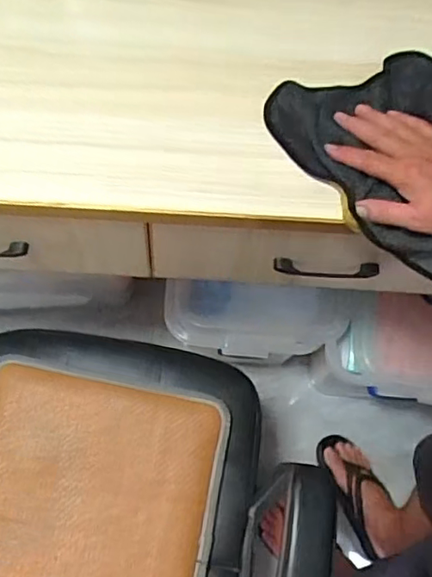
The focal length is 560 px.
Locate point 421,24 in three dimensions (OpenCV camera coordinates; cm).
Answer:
(26.3, -34.1, 73.3)

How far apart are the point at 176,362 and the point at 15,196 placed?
410 millimetres

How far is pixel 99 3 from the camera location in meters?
0.698

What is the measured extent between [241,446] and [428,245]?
1.467ft

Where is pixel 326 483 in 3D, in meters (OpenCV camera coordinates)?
(0.131, 0.234, 0.690)

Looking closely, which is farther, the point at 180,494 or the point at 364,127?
the point at 180,494

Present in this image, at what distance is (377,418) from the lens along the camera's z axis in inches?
53.30

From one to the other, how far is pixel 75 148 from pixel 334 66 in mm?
328

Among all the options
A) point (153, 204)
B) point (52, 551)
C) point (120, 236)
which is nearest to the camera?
point (153, 204)

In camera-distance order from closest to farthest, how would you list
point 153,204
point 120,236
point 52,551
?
point 153,204 → point 120,236 → point 52,551

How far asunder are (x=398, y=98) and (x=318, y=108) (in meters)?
0.091

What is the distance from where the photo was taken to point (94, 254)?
71.1cm

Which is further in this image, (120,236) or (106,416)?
(106,416)

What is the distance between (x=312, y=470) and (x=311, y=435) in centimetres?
66.4

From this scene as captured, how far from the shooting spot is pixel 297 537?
0.676 meters

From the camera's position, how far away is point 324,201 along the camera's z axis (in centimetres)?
61.4

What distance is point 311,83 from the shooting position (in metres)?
0.668

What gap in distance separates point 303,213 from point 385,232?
0.085 metres

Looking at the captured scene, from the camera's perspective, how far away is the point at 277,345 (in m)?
1.115

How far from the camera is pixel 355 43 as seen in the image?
708 millimetres

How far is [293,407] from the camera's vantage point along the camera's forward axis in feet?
4.449

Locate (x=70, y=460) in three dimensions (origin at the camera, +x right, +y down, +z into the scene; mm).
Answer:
(-213, 250, 810)
